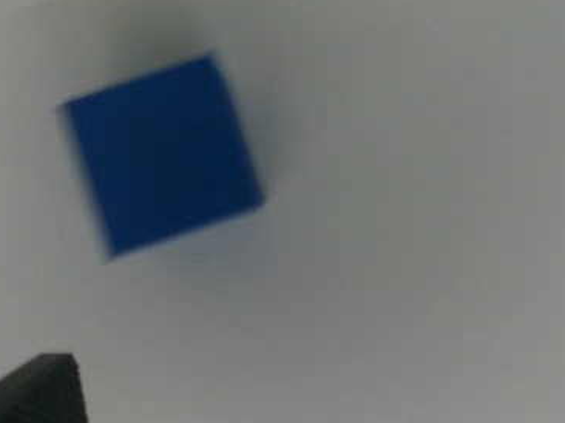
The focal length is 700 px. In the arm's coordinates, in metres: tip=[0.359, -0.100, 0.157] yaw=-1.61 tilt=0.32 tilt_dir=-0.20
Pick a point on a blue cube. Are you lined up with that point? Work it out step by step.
Blue cube: at (158, 131)
Where the gripper would land: (321, 273)
Offset right in the image: about -0.050 m
Offset up in the image: about 0.053 m
Image right, in the arm's axes = (cos(yaw), sin(yaw)) = (cos(-1.61), sin(-1.61)) = (-0.039, -0.999)
Image up, in the arm's axes = (-sin(yaw), cos(yaw)) = (0.999, -0.039)
Move = offset right * image right + offset up * image up = -0.050 * (-0.039, -0.999) + 0.053 * (0.999, -0.039) = (0.055, 0.048) m
New position = tip + move = (0.359, -0.100) + (0.055, 0.048) = (0.414, -0.052) m
Distance to move = sqrt(0.055^2 + 0.048^2) = 0.073 m
Lined up (within 0.02 m)? 0.073 >= 0.02, so no
